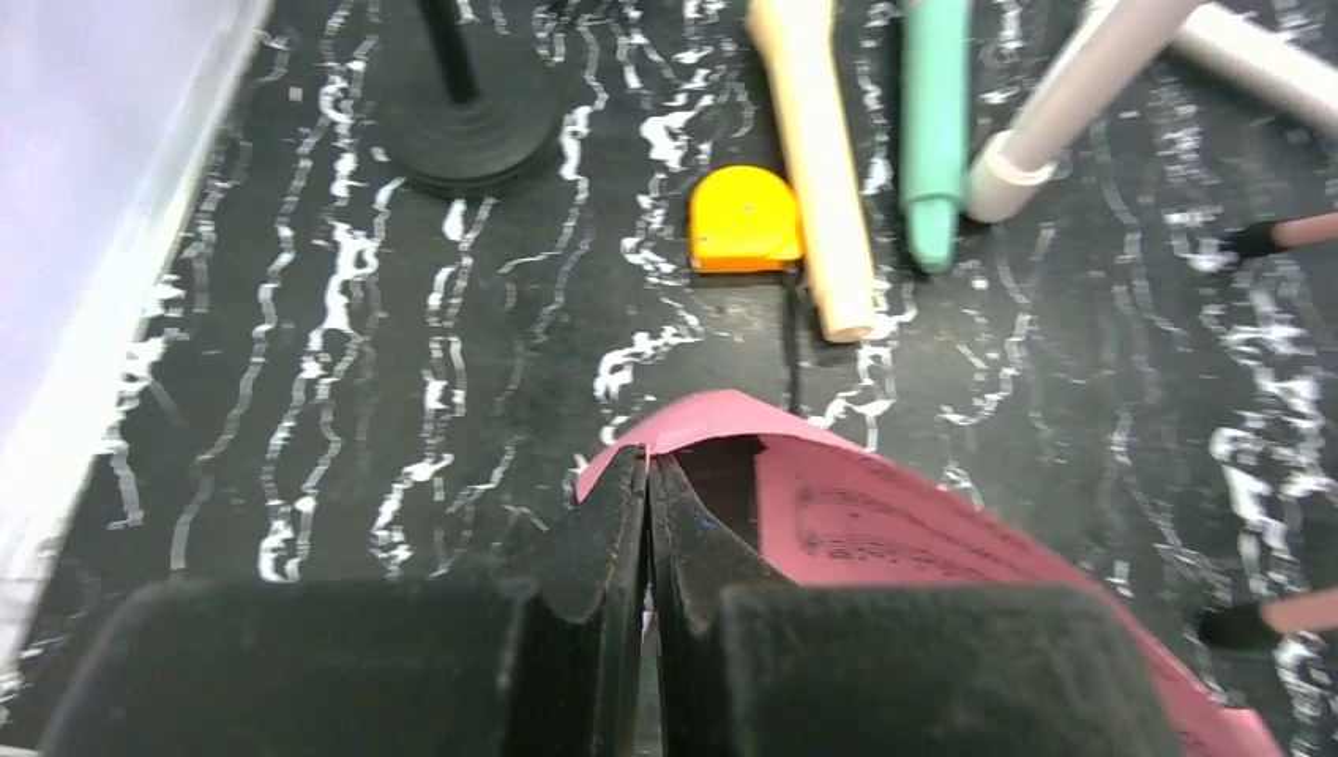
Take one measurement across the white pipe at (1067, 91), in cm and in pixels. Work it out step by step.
Actual size ~ 2.9 cm
Edges: (1046, 72), (1096, 116)
Size in the image = sqrt((1096 - 1046)**2 + (116 - 72)**2) = 67 px
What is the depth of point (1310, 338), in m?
0.37
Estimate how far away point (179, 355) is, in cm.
35.0
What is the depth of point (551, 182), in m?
0.39
